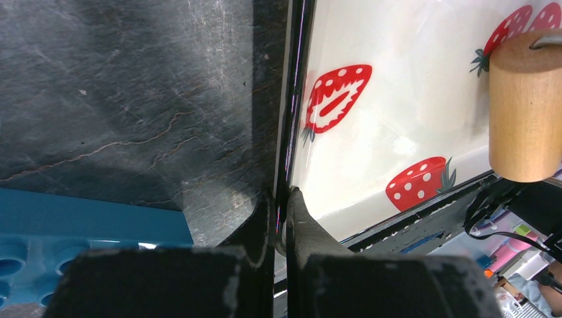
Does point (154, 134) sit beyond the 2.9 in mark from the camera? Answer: Yep.
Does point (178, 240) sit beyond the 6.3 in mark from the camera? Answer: Nope.
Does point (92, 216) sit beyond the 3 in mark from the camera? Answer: Yep.
